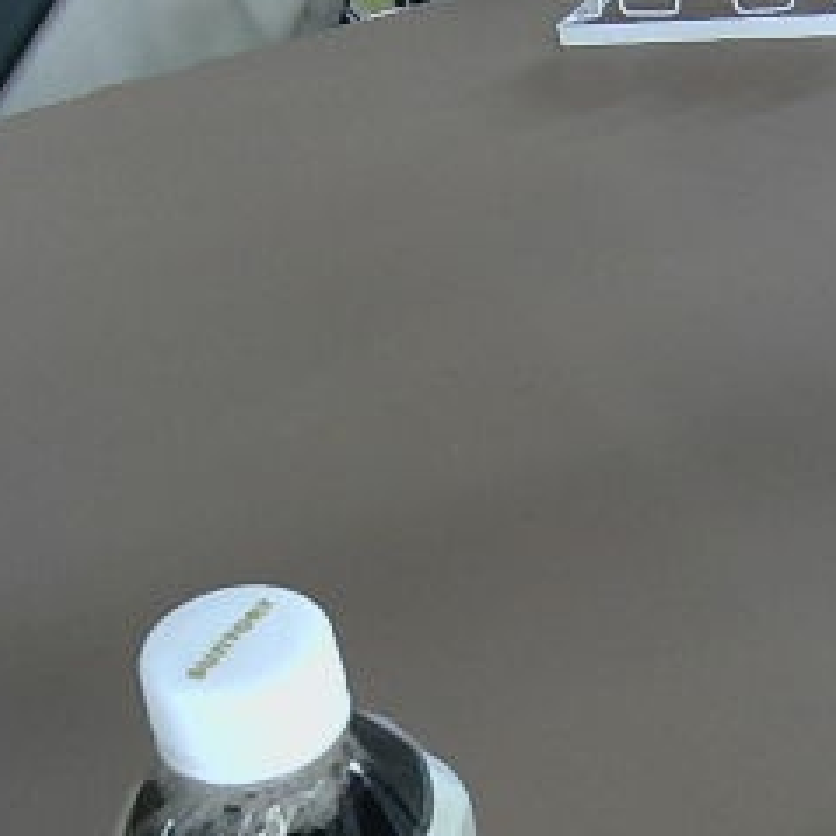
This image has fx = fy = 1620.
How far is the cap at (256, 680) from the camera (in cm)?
24.0
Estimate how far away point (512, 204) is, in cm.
94.3
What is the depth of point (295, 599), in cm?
25.4
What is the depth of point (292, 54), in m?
1.27
